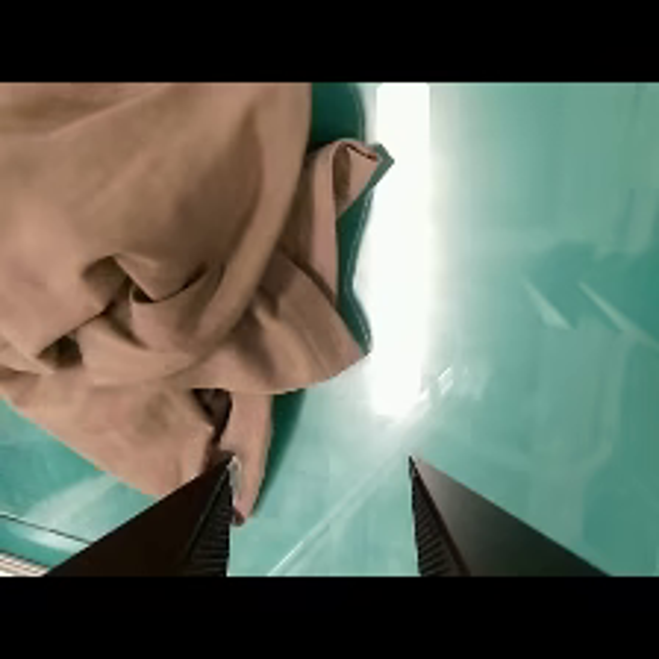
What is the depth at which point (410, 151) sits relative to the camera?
1.002ft

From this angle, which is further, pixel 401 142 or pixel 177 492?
pixel 401 142

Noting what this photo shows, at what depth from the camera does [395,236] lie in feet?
1.05

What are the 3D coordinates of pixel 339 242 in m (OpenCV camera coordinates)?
(0.027, -0.061, 0.334)

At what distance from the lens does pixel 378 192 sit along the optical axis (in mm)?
318

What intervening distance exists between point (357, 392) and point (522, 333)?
9.0cm

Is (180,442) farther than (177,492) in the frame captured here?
Yes

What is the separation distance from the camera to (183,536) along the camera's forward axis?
0.15m

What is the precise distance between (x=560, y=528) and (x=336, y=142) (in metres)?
0.21

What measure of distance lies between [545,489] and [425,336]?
0.308 ft

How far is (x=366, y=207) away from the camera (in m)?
0.32

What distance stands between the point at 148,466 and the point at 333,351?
139 mm

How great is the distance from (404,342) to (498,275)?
0.06 metres

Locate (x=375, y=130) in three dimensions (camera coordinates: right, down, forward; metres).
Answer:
(0.041, -0.108, 0.309)

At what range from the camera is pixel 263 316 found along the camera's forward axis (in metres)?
0.34

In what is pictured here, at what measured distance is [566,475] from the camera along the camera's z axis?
31.9 cm

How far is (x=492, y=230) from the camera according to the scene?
0.984 ft

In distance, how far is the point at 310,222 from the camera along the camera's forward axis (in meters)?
0.33

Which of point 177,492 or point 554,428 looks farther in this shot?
point 554,428

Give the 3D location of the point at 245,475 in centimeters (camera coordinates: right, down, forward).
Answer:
(-2.4, 6.3, 39.2)

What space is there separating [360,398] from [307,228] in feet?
0.31
